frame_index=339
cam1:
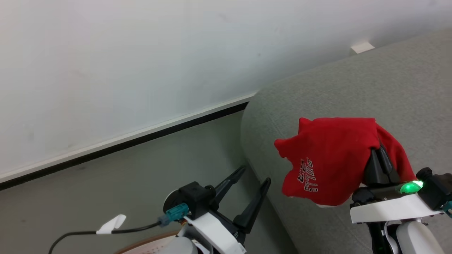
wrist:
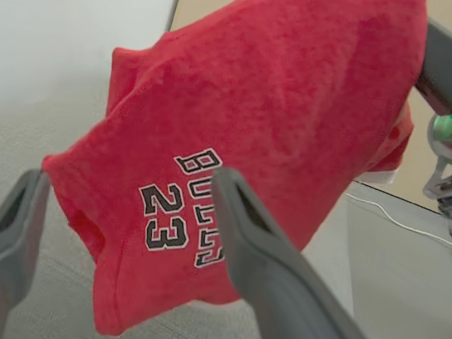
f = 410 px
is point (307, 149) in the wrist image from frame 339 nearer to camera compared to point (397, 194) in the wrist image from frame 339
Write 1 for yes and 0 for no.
1

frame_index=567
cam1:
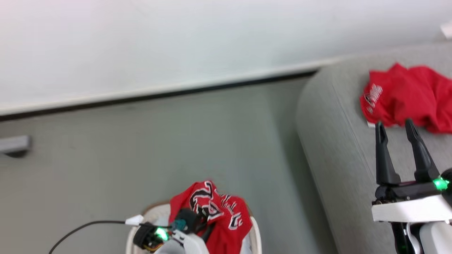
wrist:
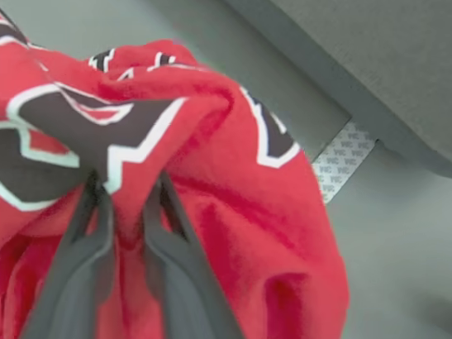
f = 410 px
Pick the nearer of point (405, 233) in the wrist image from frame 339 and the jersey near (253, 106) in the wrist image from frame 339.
jersey near (253, 106) in the wrist image from frame 339

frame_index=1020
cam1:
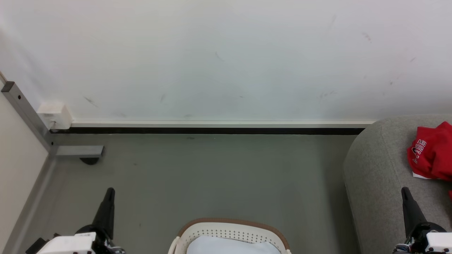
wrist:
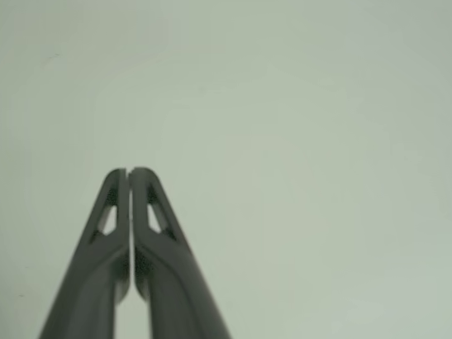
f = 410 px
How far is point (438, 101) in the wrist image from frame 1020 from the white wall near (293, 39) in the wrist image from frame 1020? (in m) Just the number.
0.280

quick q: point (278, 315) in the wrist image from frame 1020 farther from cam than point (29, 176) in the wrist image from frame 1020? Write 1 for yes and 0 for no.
1

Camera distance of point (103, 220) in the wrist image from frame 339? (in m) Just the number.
0.205

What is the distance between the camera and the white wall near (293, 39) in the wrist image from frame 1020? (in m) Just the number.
0.654

